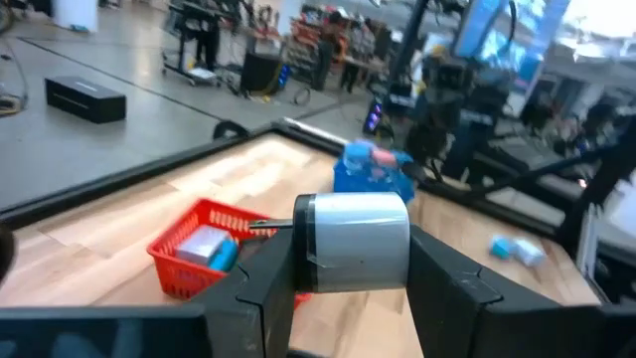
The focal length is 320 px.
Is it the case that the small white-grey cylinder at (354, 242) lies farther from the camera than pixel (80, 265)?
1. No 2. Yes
1
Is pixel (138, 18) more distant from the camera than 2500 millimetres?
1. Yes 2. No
1
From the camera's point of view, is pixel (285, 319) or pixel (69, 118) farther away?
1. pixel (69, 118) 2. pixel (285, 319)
1
